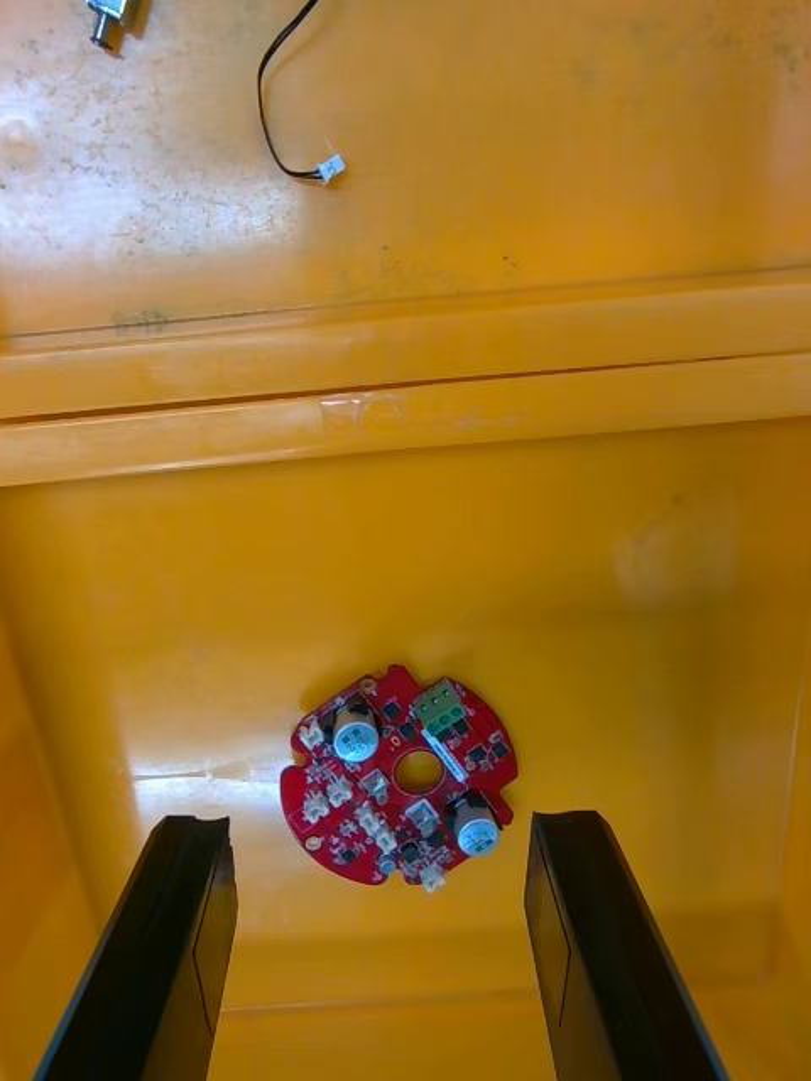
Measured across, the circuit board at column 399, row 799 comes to 0.09 m.
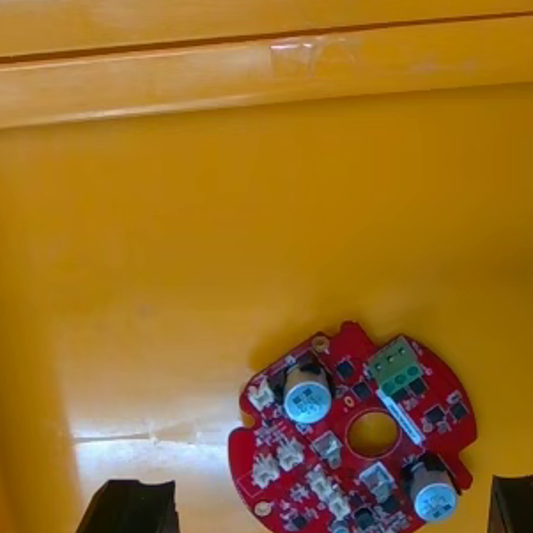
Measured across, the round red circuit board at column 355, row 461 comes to 0.09 m.
